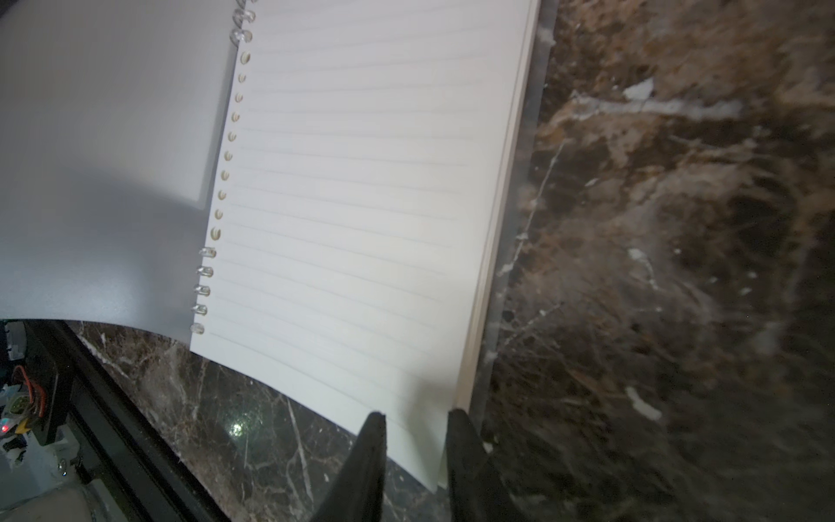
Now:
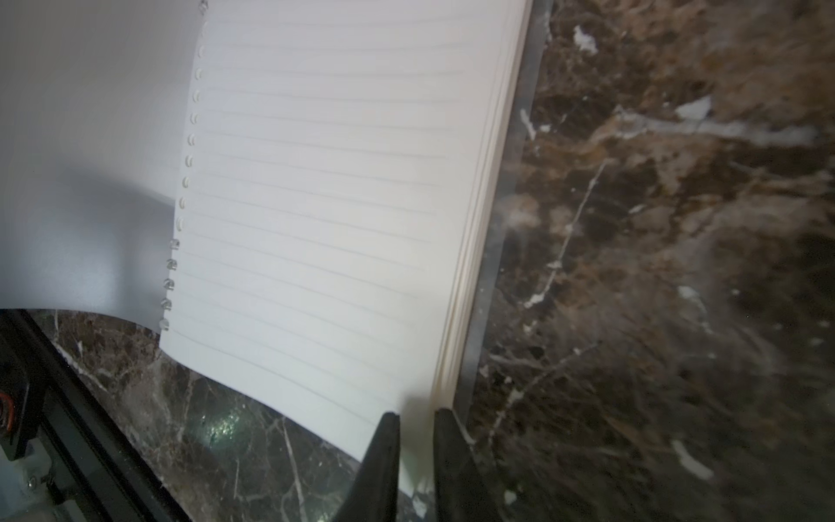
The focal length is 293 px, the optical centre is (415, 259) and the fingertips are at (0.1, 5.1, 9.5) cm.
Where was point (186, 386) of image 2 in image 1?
[199, 368]
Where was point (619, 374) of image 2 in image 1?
[579, 331]
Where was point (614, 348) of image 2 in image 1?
[574, 307]
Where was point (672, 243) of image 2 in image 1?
[622, 211]
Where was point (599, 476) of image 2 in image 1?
[564, 424]
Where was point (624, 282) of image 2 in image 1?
[582, 248]
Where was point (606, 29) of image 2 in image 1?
[563, 23]
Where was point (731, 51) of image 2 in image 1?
[669, 38]
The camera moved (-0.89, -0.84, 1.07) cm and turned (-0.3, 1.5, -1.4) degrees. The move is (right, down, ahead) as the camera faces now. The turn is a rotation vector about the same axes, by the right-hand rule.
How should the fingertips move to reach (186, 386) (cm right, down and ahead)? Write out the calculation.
Match in image 1: (199, 368)
Lens distortion: small
Corrected for the turn = (199, 368) rotated by (0.3, -1.5, 1.4) degrees = (185, 363)
Disparity in y = 363 - 386 = -23 px
Pixels from centre = 363 - 259 = 104 px
Depth = (focal length * move down - pixels from centre * move ahead) / disparity = (293 * (-0.84) - 104 * 1.07) / (-23) = (-246.12 - 111.28) / (-23) = -357.4 / (-23) = 15.5 cm
Right of the camera ≈ -12.2 cm
Down from the camera ≈ 6.3 cm
From the fingertips = (right, down, depth) - fingertips = (-12.2, 6.3, 15.5) - (0.1, 5.1, 9.5) = (-12.3, 1.2, 6.0) cm
Between the fingers? no
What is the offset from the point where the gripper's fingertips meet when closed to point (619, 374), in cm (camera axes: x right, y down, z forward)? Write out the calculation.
Match in image 1: (579, 331)
Lens distortion: small
Corrected for the turn = (579, 331) rotated by (0.3, -1.5, 1.4) degrees = (567, 332)
Disparity in x = 567 - 619 = -52 px
Pixels from centre = 567 - 415 = 152 px
Depth = (focal length * move right - pixels from centre * move ahead) / disparity = (293 * (-0.89) - 152 * 1.07) / (-52) = (-260.77 - 162.64) / (-52) = -423.41 / (-52) = 8.1 cm
Right of the camera ≈ 5.7 cm
Down from the camera ≈ 3.0 cm
From the fingertips = (right, down, depth) - fingertips = (5.7, 3.0, 8.1) - (0.1, 5.1, 9.5) = (5.6, -2.1, -1.4) cm
Between the fingers? no
